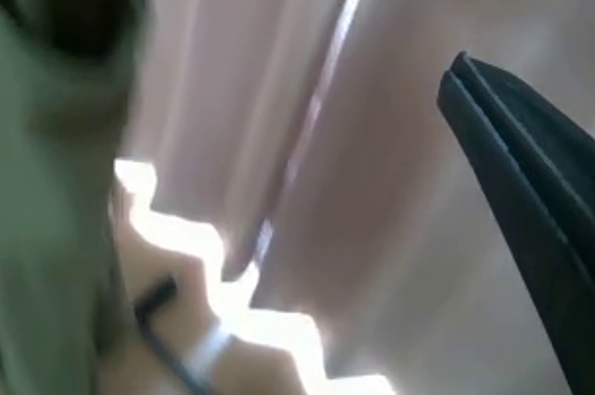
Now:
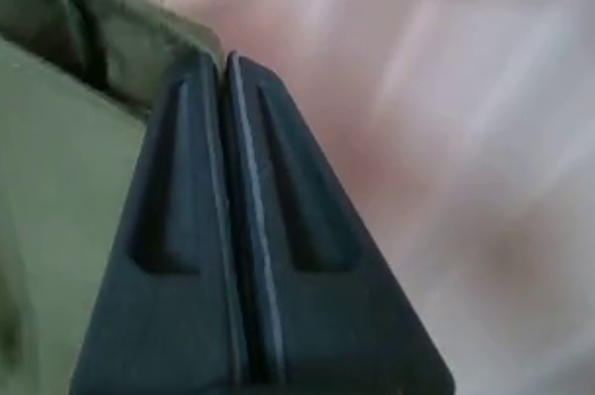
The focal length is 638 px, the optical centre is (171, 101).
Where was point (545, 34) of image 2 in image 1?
out of view
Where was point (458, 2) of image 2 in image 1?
out of view
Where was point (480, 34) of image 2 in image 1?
out of view
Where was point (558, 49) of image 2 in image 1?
out of view
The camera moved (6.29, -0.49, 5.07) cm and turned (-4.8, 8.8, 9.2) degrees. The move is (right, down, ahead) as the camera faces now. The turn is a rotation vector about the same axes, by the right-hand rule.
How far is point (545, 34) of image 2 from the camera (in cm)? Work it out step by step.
In image 1: out of view, so can't triangulate
Depth by eye ≈ 48.5 cm
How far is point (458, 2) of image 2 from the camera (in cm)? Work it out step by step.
In image 1: out of view, so can't triangulate
Depth by eye ≈ 49.8 cm
